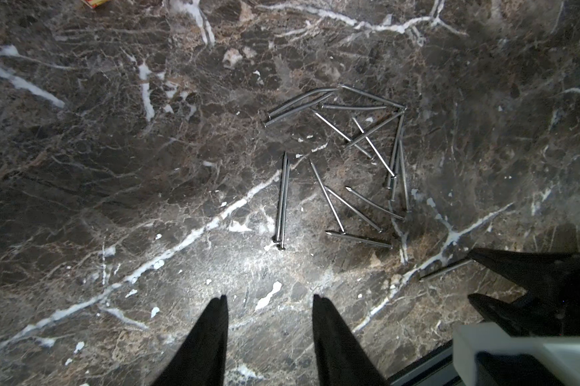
- Suppose you drive the end effector forward by 50 millimetres. Would you still come up short of the nail at (318, 177)? Answer yes or no.
- yes
- Sideways, where's the nail at (318, 177) compared to the fingertips? No need to be exact. Write numbers in words.
- right by forty-two millimetres
